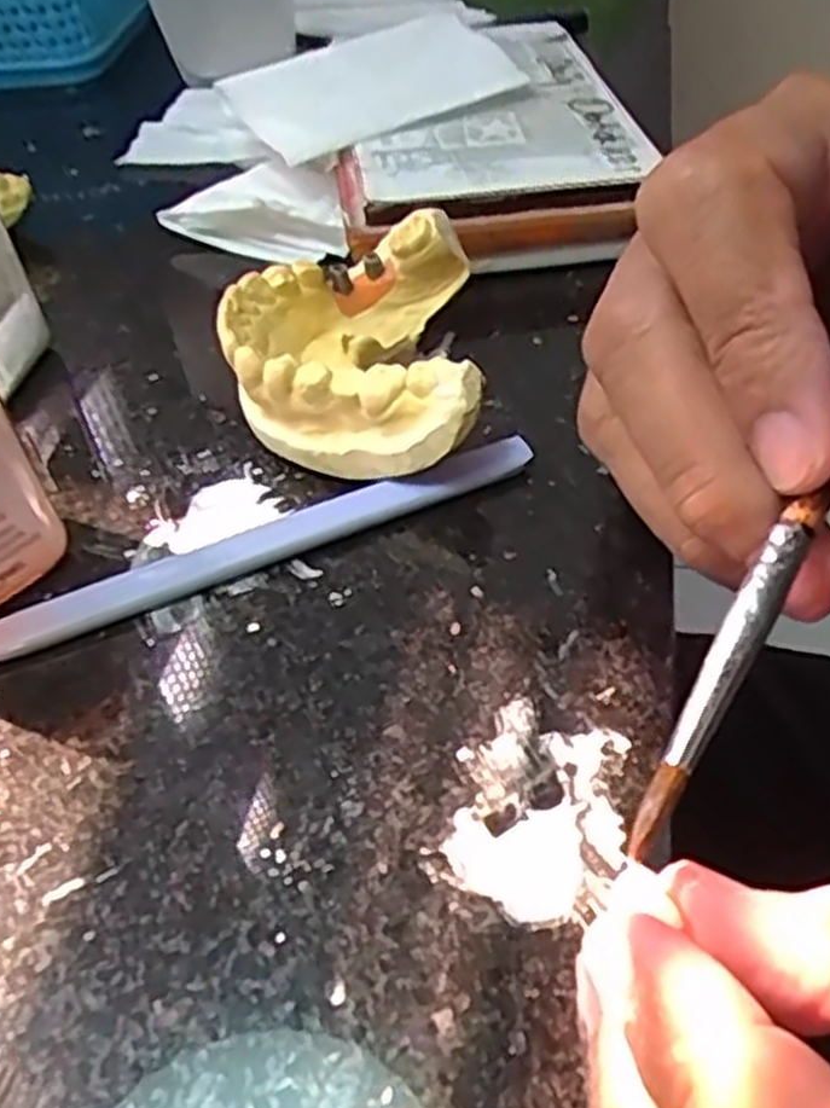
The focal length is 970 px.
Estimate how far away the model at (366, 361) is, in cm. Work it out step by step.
Edges: (225, 361), (470, 271)
Actual size ≈ 5.7 cm
Size in the image = √((470 - 225)² + (361 - 271)²) = 261 px
Depth = focal length · actual size / size in the image = 970 · 5.7 / 261 = 21.2 cm
